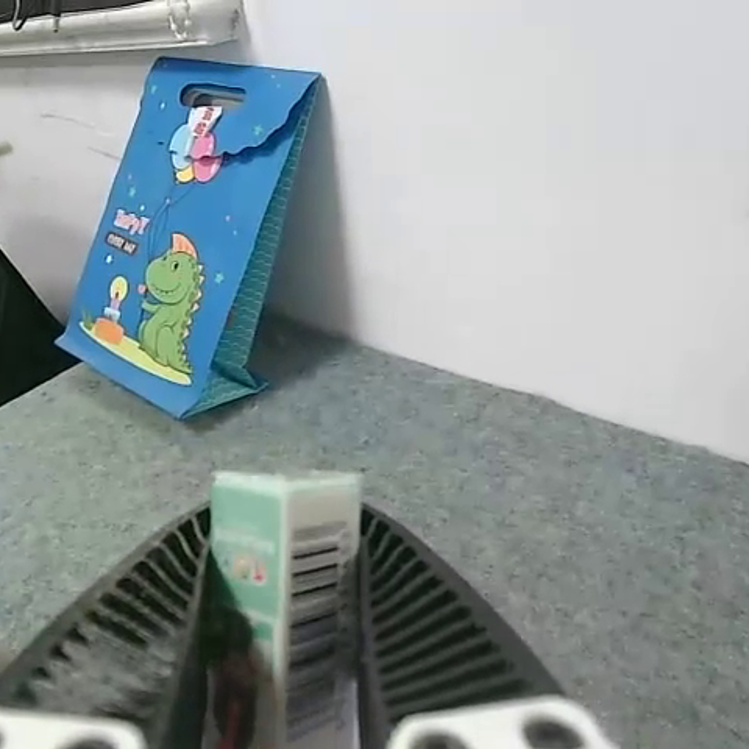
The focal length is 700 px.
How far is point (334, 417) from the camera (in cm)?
53.0
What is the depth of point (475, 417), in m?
0.50
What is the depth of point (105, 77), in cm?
65.9
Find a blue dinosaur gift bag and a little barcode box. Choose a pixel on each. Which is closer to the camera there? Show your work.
Blue dinosaur gift bag: pixel (195, 233), depth ≈ 57.7 cm
Little barcode box: pixel (284, 599), depth ≈ 10.1 cm
Depths: 10.1 < 57.7
Closer to the camera: little barcode box
